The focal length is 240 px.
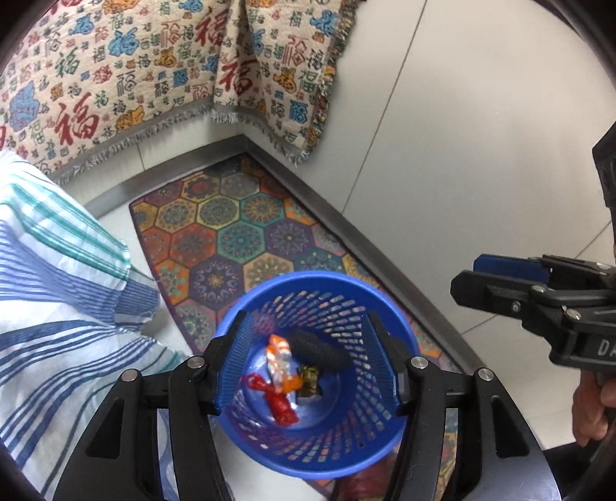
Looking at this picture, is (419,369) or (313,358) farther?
(313,358)

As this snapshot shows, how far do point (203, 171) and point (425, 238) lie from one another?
701 millimetres

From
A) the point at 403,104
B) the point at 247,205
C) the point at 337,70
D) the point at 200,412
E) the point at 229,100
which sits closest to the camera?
the point at 200,412

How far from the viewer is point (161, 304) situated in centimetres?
46.5

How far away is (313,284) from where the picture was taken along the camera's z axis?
1.022 feet

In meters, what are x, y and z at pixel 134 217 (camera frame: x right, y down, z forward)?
(-0.506, -0.113, 0.573)

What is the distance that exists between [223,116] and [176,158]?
22.7 centimetres

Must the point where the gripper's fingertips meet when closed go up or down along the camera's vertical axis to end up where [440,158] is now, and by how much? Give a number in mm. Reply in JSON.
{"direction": "up", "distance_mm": 193}

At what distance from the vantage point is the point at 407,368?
7.3cm

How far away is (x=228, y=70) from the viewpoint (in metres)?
0.423

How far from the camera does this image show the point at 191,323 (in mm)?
460

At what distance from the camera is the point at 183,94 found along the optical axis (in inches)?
17.82

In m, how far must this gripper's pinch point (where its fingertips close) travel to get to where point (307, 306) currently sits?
0.230

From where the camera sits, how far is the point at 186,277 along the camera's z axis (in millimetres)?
517

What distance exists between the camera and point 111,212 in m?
0.560

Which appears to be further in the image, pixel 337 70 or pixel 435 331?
pixel 435 331

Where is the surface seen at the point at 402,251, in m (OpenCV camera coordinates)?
(0.211, -0.010, 0.487)

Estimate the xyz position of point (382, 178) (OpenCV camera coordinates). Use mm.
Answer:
(150, -151, 435)

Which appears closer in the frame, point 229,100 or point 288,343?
point 288,343

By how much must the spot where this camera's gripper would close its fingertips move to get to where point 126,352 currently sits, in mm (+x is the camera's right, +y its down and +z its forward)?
(-139, 41, 6)

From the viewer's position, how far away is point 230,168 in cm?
75.4

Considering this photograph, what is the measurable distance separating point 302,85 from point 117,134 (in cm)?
45.2

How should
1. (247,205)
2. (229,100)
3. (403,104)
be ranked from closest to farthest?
1. (403,104)
2. (229,100)
3. (247,205)

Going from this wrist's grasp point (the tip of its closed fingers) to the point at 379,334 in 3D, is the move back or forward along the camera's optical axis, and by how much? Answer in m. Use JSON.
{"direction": "back", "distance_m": 0.035}

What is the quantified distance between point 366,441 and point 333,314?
0.200m

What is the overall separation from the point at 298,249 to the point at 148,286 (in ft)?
1.287

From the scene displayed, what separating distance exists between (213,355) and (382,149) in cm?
43.5
